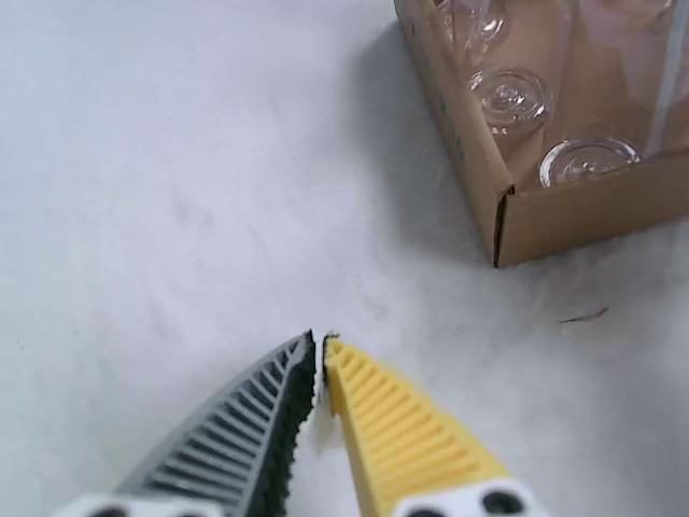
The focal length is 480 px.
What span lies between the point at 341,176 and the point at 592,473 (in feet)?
0.468

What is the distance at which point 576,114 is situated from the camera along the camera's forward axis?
0.198 metres

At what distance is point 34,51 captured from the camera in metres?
0.303

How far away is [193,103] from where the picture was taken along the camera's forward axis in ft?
0.827

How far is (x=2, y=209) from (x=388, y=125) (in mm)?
198

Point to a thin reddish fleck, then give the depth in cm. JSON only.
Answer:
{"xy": [587, 317], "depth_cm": 16.6}

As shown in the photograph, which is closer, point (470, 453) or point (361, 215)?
point (470, 453)

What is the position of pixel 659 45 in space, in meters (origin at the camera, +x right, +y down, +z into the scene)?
(0.132, -0.090, 0.204)

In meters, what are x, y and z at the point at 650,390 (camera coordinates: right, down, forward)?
(0.095, 0.041, 0.152)

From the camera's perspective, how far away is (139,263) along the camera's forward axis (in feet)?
0.705

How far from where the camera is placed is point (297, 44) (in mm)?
255

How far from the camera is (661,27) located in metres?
0.209

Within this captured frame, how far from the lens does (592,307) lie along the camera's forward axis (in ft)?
0.547

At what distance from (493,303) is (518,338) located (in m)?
0.015

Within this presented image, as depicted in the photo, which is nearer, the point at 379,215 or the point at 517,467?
the point at 517,467

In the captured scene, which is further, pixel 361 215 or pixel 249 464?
pixel 361 215

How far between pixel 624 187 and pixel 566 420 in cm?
7.3

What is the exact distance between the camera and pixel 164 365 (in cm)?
19.0
